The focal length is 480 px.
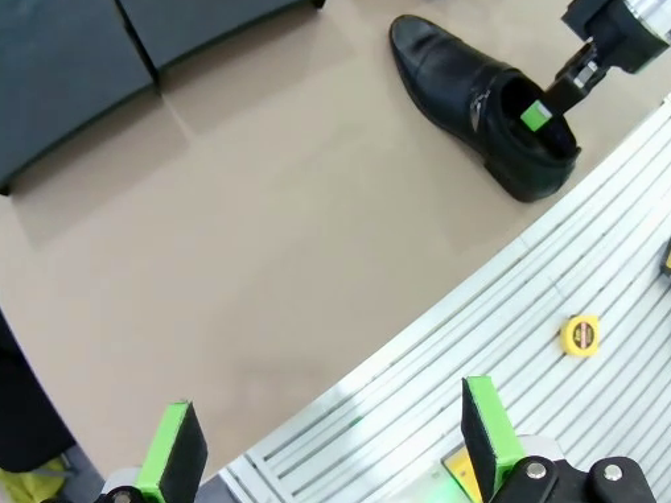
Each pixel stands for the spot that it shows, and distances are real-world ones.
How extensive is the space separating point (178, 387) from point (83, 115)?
0.978 feet

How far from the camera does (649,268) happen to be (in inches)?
26.65

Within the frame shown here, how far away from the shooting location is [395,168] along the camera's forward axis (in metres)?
0.523

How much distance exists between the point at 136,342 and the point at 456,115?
1.359 feet

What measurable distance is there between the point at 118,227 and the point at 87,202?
50mm

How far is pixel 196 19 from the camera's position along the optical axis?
0.461 metres

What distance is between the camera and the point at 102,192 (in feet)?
1.603

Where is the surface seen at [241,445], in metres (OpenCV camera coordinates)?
(-0.094, 0.195, 0.449)

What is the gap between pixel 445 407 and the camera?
24.06 inches

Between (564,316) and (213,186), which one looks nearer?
(213,186)

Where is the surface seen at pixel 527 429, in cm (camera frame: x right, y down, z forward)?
(27.4, 25.1, 61.2)

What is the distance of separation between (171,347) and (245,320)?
0.082 metres

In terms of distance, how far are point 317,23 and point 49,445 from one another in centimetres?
102.2

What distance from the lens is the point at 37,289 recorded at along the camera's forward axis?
0.460 metres

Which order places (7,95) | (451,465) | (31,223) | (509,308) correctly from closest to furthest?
1. (7,95)
2. (31,223)
3. (451,465)
4. (509,308)

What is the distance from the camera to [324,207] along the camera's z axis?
0.506 metres

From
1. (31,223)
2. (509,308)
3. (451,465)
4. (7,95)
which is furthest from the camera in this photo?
(509,308)

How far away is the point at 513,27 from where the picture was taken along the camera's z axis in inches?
22.93

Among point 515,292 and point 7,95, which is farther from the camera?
point 515,292

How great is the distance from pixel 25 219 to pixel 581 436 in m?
0.804

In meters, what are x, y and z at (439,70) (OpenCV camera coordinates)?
(0.116, -0.202, 0.502)

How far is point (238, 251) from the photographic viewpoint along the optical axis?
0.489 metres

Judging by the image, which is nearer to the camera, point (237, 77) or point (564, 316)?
point (237, 77)
